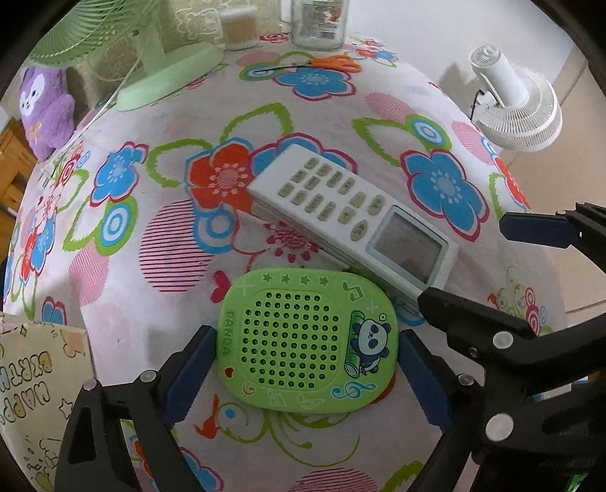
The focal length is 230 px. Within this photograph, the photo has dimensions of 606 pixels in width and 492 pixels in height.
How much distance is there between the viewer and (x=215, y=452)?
0.093m

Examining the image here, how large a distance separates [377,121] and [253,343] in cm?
19.6

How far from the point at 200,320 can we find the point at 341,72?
0.933 feet

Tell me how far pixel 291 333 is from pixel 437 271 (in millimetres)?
83

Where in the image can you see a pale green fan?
(167, 76)

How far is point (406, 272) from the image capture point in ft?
0.359

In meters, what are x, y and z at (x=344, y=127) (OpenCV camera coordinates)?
(0.032, -0.111, 0.163)

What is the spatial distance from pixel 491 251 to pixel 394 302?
97 millimetres

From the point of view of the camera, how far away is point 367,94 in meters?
0.183

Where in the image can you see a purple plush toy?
[46, 114]

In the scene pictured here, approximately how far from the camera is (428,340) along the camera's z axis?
116mm

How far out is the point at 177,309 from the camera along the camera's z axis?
0.119 metres

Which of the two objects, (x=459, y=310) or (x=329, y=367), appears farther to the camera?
(x=329, y=367)

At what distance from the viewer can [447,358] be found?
0.368 ft

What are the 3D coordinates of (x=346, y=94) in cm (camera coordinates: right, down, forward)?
(4.0, -16.6, 18.0)

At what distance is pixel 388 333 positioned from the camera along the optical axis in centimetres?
10.6

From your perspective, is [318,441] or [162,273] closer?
[318,441]

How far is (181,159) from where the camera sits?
15.2 centimetres

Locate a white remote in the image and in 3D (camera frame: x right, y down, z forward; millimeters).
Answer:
[352,218], at (24, -24, 117)

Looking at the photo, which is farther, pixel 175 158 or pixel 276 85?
pixel 276 85

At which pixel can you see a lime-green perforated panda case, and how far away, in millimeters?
(307, 343), 106 millimeters

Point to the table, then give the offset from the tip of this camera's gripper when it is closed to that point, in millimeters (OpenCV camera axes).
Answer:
(125, 288), offset (-119, -19, -10)
